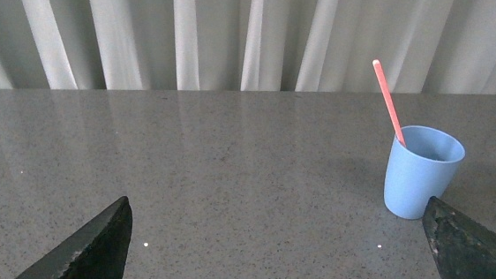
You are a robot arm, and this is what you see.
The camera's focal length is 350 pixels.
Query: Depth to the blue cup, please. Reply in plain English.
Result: The camera is 39.2cm from the blue cup.
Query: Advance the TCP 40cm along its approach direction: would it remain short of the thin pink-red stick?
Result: no
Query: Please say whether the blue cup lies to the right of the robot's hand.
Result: yes
